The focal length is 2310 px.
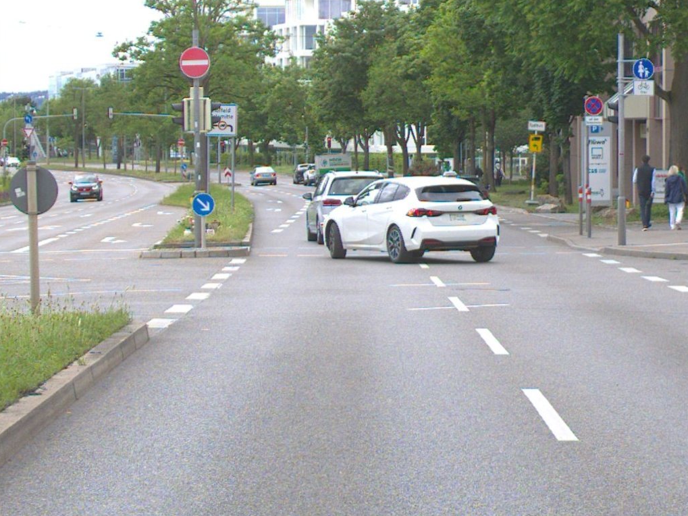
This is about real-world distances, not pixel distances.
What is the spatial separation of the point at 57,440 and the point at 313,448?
56.7 inches

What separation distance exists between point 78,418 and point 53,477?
2.68 metres

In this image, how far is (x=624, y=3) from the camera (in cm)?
5899

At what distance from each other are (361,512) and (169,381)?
243 inches

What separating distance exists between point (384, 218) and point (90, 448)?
27677mm

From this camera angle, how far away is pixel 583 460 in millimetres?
12402

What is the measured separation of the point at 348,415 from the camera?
47.2ft

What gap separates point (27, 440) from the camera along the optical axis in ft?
39.6

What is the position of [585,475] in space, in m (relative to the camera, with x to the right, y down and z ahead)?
(1.22, 1.09, 11.70)

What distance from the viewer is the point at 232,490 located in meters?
11.2

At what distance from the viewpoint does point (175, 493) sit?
1099 cm

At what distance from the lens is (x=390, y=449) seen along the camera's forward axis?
1274 cm

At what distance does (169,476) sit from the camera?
1163 cm

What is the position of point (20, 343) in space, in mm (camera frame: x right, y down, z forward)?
(-2314, 607, 16646)

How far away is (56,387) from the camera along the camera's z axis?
46.6 ft

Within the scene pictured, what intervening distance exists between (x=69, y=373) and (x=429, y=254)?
24.0 meters

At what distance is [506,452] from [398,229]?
89.4 feet

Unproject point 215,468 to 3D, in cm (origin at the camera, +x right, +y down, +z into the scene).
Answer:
(-66, 107, 1190)
